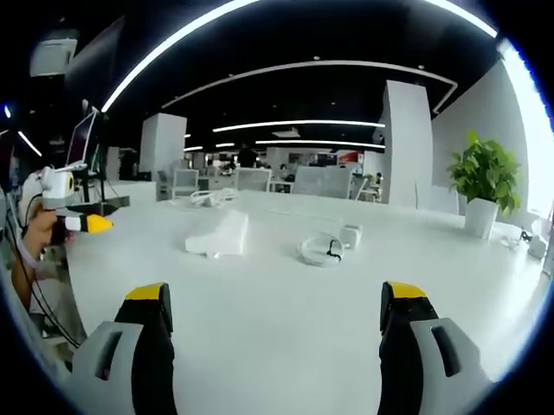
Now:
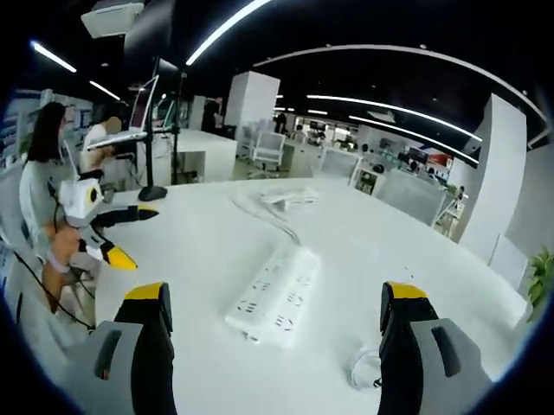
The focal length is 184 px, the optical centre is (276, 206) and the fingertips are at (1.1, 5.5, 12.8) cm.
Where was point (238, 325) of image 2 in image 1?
[197, 247]
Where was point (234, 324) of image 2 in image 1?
[194, 248]
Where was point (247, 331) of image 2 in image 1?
[205, 252]
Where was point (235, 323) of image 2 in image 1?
[194, 245]
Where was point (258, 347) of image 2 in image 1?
[217, 259]
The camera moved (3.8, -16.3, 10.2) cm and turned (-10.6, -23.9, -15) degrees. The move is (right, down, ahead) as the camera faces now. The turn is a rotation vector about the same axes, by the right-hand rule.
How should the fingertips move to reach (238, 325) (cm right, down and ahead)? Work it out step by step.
Match in image 1: (197, 247)
Lens distortion: too large to triangulate
Estimated depth ≈ 20.0 cm
Right of the camera ≈ -4.9 cm
Down from the camera ≈ 15.5 cm
Offset = (right, down, depth) - fingertips = (-4.9, 15.5, 20.0) - (1.1, 5.5, 12.8) = (-6.0, 10.0, 7.2) cm
If I closed now, would that point be between the fingertips? no
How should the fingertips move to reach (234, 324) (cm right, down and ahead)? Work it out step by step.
Match in image 1: (194, 248)
Lens distortion: too large to triangulate
Estimated depth ≈ 20.3 cm
Right of the camera ≈ -5.6 cm
Down from the camera ≈ 15.7 cm
Offset = (right, down, depth) - fingertips = (-5.6, 15.7, 20.3) - (1.1, 5.5, 12.8) = (-6.7, 10.2, 7.5) cm
If I closed now, would that point be between the fingertips? no
